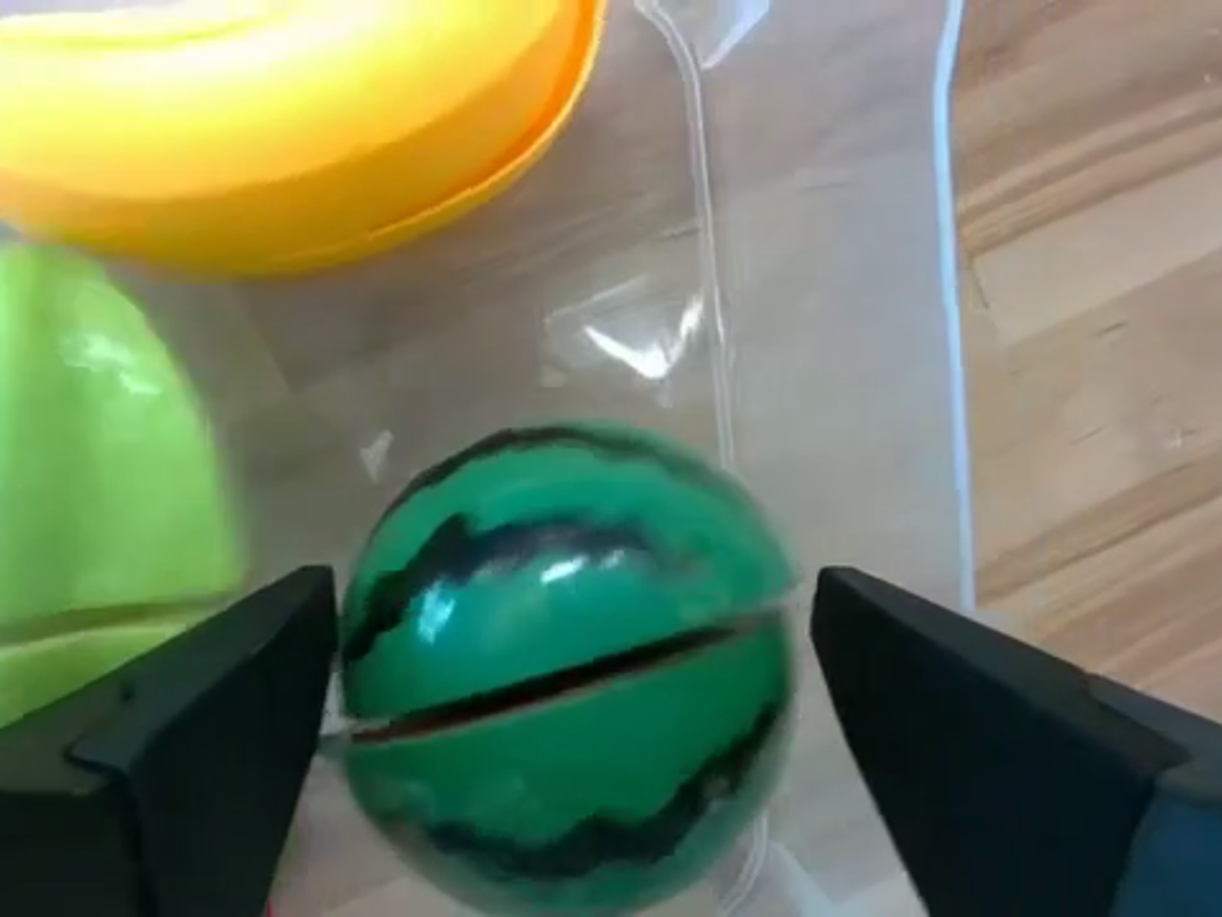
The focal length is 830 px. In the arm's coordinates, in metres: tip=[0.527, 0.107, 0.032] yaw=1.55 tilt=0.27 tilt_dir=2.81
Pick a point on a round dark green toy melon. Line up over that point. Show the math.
Round dark green toy melon: pixel (563, 666)
Where the gripper would land: (594, 610)
Error right in the image ~ -0.008 m
Error up in the image ~ 0.001 m
Image right, in the arm's axes = (cos(yaw), sin(yaw)) = (cos(1.55), sin(1.55)) = (0.021, 1.000)
Image up, in the arm's axes = (-sin(yaw), cos(yaw)) = (-1.000, 0.021)
Move = error right * image right + error up * image up = -0.008 * (0.021, 1.000) + 0.001 * (-1.000, 0.021) = (-0.001, -0.008) m
Goal = tip + move = (0.527, 0.107) + (-0.001, -0.008) = (0.526, 0.099) m
Length of the move = sqrt((-0.001)**2 + (-0.008)**2) = 0.008 m
Lined up before moving (within 0.02 m)? 0.008 < 0.02, so yes
